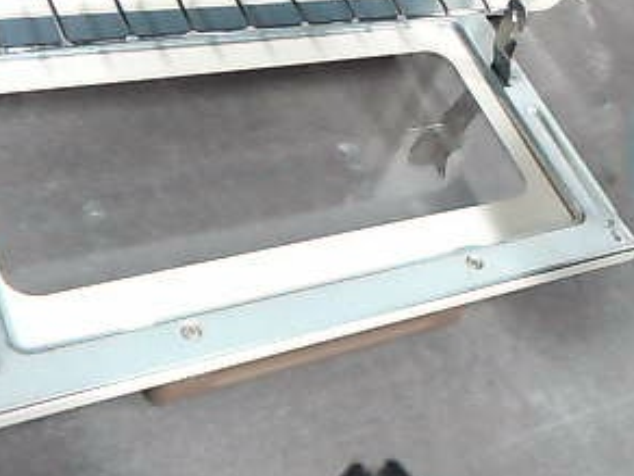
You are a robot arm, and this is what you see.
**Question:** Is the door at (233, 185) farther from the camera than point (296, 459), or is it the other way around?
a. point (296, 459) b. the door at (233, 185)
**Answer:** b.

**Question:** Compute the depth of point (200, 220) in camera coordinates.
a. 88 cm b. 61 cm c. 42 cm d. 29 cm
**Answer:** c.

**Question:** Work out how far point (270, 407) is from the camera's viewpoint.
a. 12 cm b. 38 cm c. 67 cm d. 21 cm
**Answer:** b.

